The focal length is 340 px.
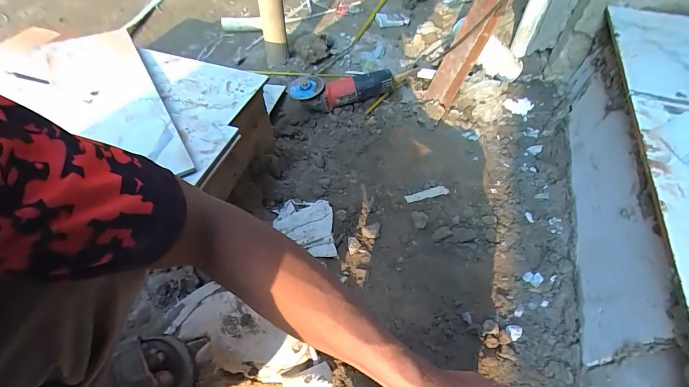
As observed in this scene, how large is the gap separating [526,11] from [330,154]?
73.8cm

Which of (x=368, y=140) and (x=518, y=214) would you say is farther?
(x=368, y=140)

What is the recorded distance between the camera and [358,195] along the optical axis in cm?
72.7

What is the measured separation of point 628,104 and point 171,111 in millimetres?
768

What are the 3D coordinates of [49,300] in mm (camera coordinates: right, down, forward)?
(-187, 68, 213)

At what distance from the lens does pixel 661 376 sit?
1.182ft

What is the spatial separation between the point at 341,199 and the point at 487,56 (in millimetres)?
656

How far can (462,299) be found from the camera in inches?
23.38

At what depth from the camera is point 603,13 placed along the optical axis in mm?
764

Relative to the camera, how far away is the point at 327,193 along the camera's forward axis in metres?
0.72

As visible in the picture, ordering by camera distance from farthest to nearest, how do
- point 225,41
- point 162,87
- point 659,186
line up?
point 225,41 → point 162,87 → point 659,186

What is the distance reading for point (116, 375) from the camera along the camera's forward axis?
0.46 m

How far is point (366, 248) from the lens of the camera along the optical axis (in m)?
0.65

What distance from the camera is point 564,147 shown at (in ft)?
2.60

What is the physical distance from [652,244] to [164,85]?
2.582ft

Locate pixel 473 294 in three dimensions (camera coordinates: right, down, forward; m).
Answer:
(0.229, 0.180, 0.597)

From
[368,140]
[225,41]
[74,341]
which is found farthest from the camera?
[225,41]

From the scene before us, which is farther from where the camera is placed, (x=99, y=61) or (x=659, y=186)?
(x=99, y=61)

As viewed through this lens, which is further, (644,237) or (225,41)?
(225,41)

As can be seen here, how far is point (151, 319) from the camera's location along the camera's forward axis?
55.8 centimetres

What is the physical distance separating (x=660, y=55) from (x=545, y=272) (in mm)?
455

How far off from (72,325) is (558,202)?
78.5 centimetres

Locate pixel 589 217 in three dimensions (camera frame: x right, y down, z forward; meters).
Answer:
(0.436, 0.042, 0.597)
